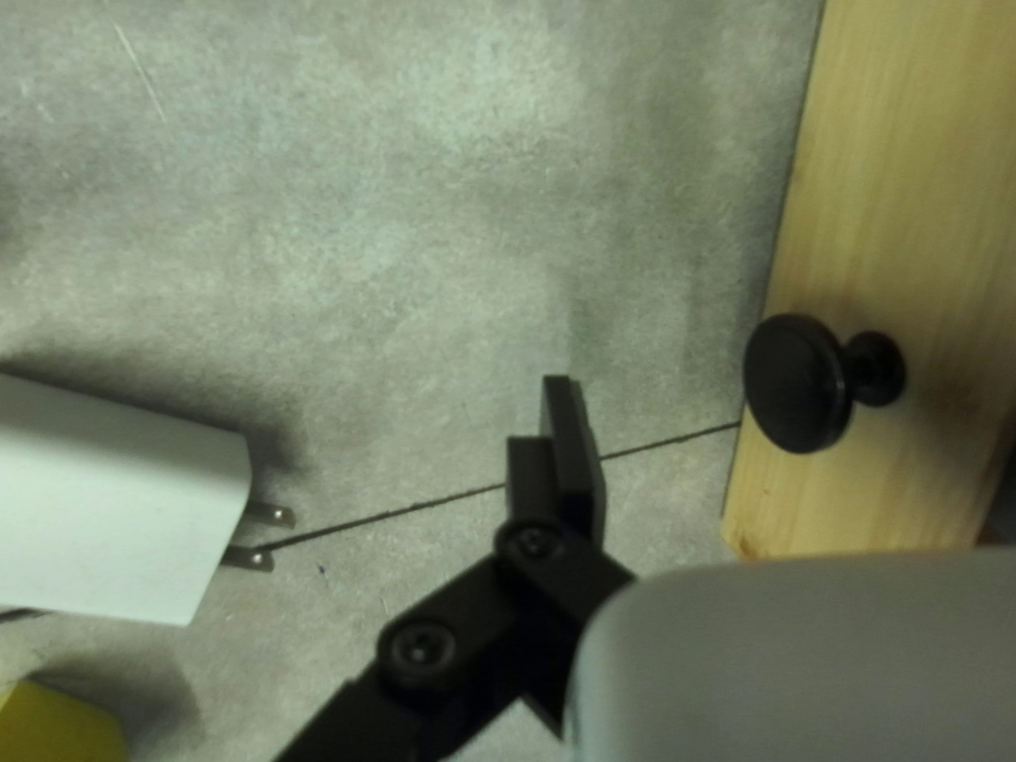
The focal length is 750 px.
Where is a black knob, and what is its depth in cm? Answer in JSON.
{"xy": [796, 384], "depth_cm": 17.3}
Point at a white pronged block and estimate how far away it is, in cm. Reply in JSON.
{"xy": [83, 497], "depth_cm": 13.8}
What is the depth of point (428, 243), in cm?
16.6
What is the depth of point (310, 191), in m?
0.15
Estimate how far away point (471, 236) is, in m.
0.17
